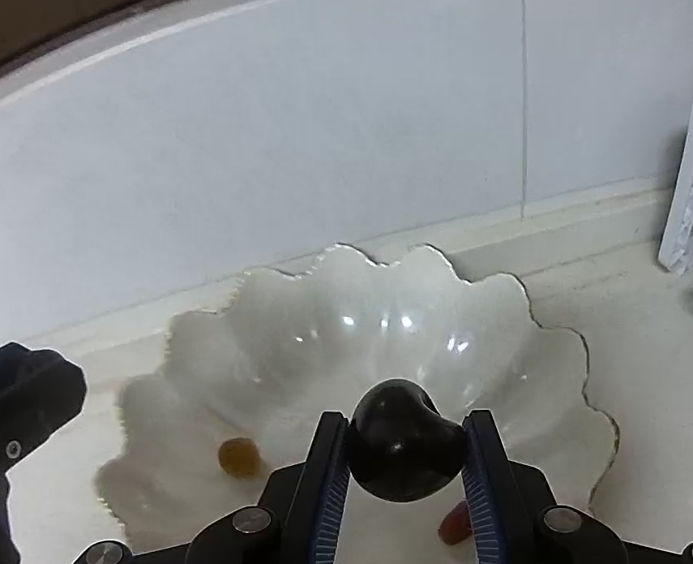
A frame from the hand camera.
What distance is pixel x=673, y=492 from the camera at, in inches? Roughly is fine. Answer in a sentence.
From the viewpoint of this photo, pixel x=673, y=492 is 9 inches away.
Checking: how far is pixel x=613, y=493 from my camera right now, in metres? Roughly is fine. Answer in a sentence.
Measured from the camera, pixel x=613, y=493 is 0.25 metres away.
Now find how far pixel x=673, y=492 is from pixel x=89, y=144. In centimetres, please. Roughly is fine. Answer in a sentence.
Between pixel x=89, y=144 and pixel x=673, y=492, the distance is 42 centimetres.
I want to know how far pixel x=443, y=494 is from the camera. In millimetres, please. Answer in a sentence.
In this image, the depth of pixel x=443, y=494 is roughly 269 millimetres.
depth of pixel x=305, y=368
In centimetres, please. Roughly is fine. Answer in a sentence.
Relative to the camera, pixel x=305, y=368 sits at a depth of 35 centimetres.
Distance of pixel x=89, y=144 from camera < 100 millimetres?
no
